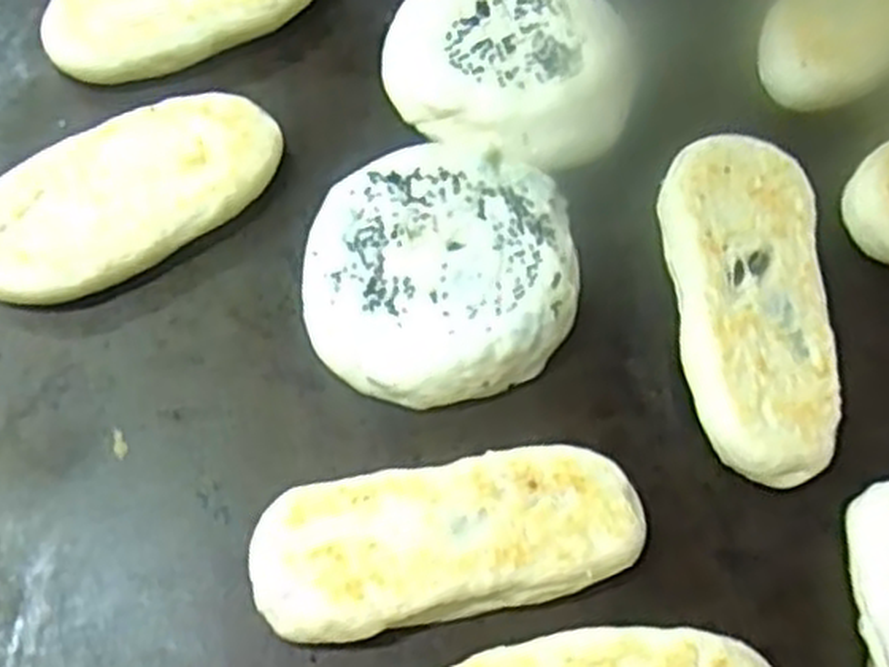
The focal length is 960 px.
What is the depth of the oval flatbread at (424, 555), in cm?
37.7
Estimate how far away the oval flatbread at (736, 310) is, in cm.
41.9
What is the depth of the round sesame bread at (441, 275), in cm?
42.2
